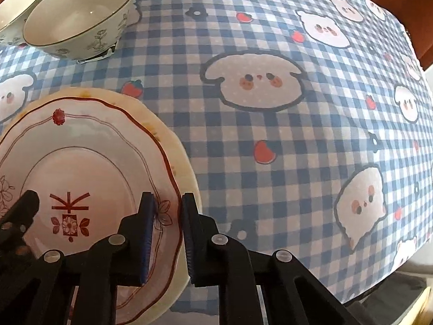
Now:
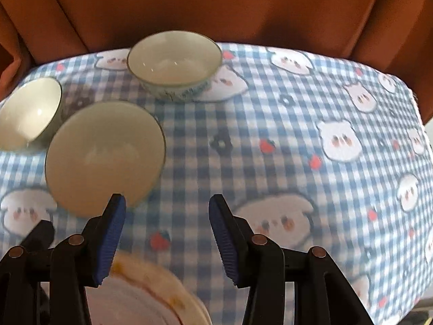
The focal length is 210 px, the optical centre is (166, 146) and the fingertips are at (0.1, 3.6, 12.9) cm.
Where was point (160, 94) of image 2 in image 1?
out of view
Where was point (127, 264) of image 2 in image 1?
[95, 92]
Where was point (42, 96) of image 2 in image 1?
out of view
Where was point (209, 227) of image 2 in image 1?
[185, 74]
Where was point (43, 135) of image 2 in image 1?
[25, 13]
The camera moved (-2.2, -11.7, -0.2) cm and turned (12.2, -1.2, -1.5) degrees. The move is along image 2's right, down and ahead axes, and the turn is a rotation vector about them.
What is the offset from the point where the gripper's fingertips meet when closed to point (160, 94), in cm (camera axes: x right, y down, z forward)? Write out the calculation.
Match in image 1: out of view, so can't triangulate
Depth ≈ 24.9 cm
Right of the camera ≈ -0.7 cm
Down from the camera ≈ -6.4 cm
Offset = (right, down, depth) − fingertips = (-0.7, -6.4, 24.9) − (0.1, 3.6, 12.9) = (-0.8, -10.0, 12.0) cm
Is that point where the fingertips would close? no
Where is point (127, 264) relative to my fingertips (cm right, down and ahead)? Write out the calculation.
Match in image 1: (95, 92)
Lens distortion: too large to triangulate
Depth ≈ 16.6 cm
Right of the camera ≈ -3.6 cm
Down from the camera ≈ 10.7 cm
Offset = (right, down, depth) − fingertips = (-3.6, 10.7, 16.6) − (0.1, 3.6, 12.9) = (-3.7, 7.1, 3.7) cm
Is that point where the fingertips would close? no
